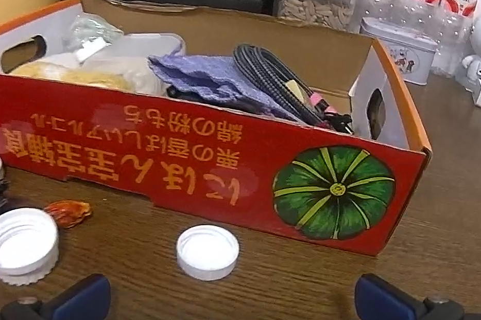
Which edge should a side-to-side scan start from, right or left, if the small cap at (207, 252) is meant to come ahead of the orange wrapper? right
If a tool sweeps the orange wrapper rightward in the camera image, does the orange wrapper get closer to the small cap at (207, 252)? yes
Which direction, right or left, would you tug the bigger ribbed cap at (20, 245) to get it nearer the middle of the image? right
